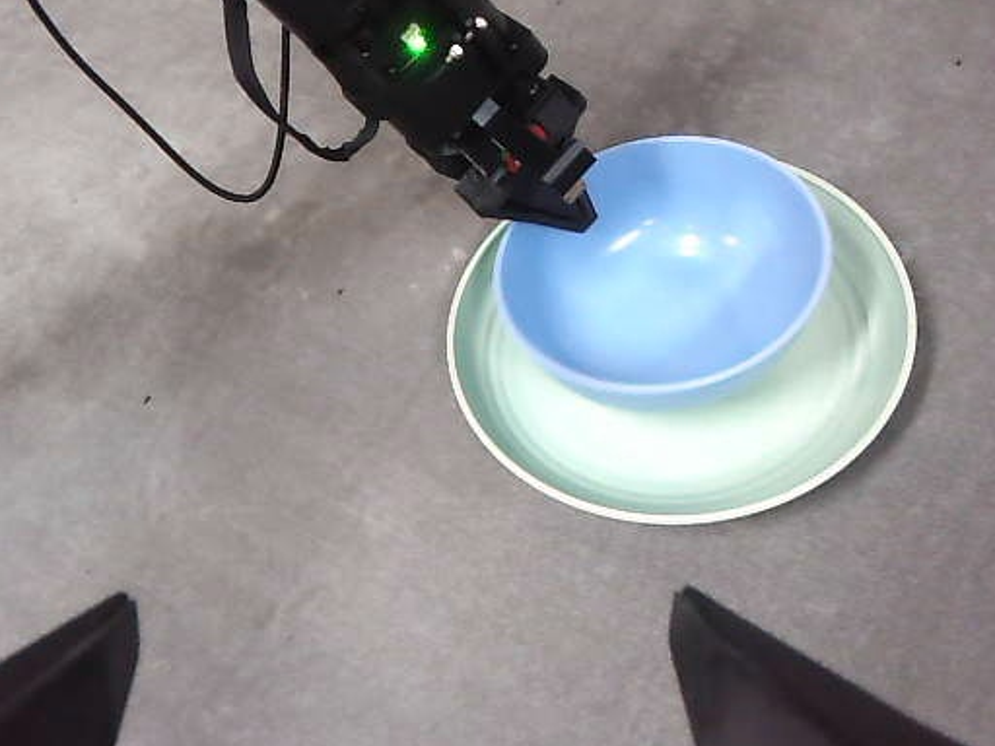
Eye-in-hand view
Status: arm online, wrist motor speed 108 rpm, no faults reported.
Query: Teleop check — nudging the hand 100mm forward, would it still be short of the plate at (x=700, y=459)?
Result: yes
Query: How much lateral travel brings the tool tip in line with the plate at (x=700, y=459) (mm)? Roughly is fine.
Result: right: 128
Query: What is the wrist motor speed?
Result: The wrist motor speed is 108 rpm.
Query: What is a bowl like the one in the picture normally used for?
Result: Holding food
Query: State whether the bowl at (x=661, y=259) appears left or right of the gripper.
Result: right
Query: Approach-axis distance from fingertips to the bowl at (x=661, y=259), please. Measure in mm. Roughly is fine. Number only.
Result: 325
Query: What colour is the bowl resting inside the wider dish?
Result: The bowl is blue.
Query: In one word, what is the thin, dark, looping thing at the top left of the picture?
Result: Cable
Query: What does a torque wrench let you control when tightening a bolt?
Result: It lets you control how much turning force is applied to the bolt.
